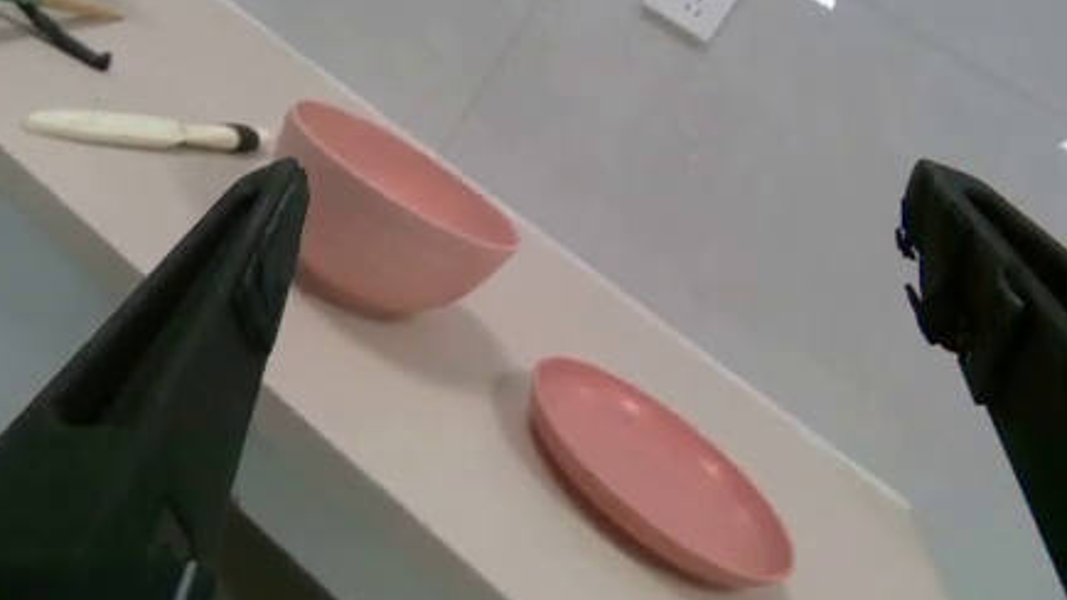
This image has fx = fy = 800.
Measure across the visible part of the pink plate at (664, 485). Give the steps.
Actual size ≈ 16.4 cm
Endpoints: (534, 378), (780, 579)
Size in pixels = √((780 − 534)² + (579 − 378)²) = 318 px
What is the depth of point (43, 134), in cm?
38.2
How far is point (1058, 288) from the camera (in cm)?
9.4
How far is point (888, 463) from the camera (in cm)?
76.7
